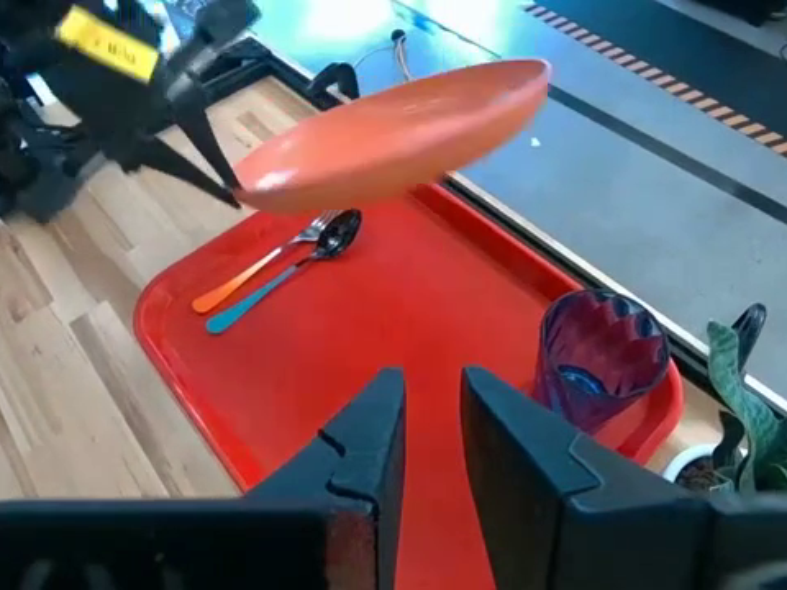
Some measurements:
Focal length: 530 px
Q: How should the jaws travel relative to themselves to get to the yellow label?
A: Travel 14.5 cm left, 7.9 cm up and 18.9 cm forward.
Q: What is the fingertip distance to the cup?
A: Close to 35.9 cm.
